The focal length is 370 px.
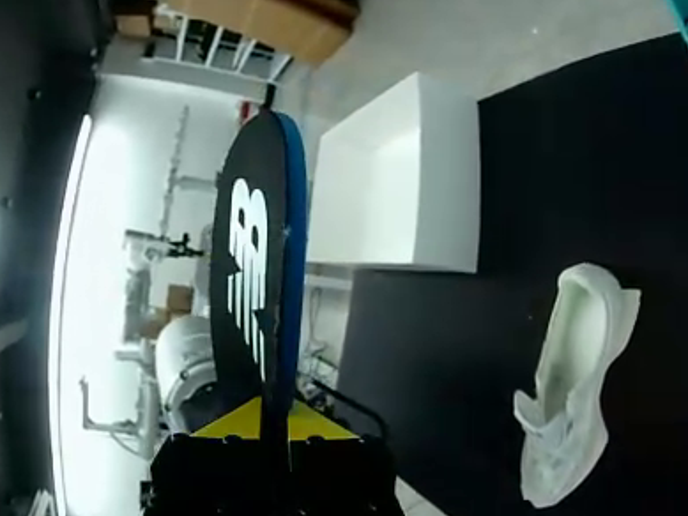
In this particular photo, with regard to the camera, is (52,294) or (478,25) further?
(52,294)

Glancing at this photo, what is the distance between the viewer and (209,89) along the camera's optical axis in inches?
175.38

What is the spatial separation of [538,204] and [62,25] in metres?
5.092

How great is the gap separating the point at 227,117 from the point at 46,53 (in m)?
2.704

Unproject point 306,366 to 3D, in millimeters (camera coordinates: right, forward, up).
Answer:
(-266, 2732, -818)

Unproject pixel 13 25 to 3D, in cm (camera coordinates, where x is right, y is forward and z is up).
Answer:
(-320.0, 210.8, 249.0)

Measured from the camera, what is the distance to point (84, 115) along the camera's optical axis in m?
3.709

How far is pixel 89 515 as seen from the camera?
366.5 cm

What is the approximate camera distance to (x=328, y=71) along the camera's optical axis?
3336mm

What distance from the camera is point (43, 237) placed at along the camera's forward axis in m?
3.538

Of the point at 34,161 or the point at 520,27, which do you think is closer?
the point at 520,27

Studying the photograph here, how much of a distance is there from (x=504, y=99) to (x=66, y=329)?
5.038 m

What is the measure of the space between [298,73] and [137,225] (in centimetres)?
273.5

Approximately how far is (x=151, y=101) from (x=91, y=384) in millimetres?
3841

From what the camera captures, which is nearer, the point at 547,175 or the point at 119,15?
the point at 547,175

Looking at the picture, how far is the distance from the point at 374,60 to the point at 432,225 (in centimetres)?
250.5

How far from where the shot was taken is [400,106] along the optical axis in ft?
1.899

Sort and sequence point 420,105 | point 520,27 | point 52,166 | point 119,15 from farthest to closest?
point 52,166, point 119,15, point 520,27, point 420,105

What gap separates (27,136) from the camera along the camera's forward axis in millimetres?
3307

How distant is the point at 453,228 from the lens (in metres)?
0.554

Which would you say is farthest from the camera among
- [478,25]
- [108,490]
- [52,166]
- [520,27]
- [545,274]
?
[108,490]

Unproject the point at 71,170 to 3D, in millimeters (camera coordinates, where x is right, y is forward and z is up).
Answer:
(-3340, 3686, 1146)

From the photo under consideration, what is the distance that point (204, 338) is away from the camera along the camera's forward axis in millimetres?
355
